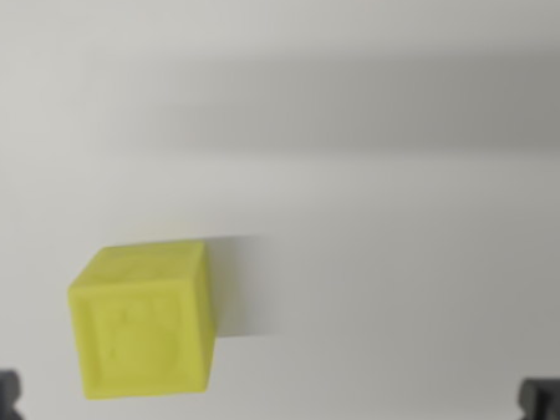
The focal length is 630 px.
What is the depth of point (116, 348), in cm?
28.0
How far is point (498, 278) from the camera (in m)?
0.32
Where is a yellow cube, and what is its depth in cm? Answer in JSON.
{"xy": [138, 302], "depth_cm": 27.4}
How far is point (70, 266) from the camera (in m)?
0.32
